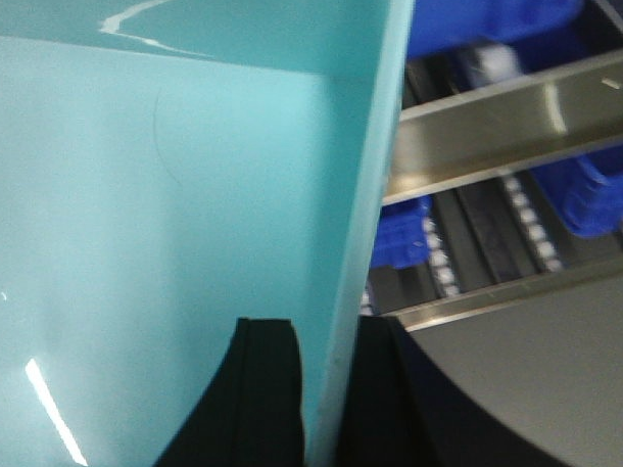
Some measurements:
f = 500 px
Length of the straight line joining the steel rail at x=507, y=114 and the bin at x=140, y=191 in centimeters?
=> Just about 28.5 cm.
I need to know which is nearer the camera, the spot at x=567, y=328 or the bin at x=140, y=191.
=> The bin at x=140, y=191 is closer.
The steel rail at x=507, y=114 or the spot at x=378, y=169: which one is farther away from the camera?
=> The steel rail at x=507, y=114 is further.
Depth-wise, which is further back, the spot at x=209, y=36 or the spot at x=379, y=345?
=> the spot at x=209, y=36
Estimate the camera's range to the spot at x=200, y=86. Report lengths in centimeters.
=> It's about 20.7 cm away.
